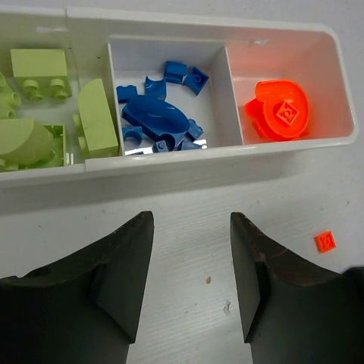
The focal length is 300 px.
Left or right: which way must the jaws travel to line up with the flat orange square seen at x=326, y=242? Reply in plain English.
The flat orange square seen at x=326, y=242 lies to the gripper's right.
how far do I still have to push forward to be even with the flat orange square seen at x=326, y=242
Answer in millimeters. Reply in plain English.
The flat orange square seen at x=326, y=242 lies ahead of the gripper tips, along the gripper axis, by 52 millimeters.
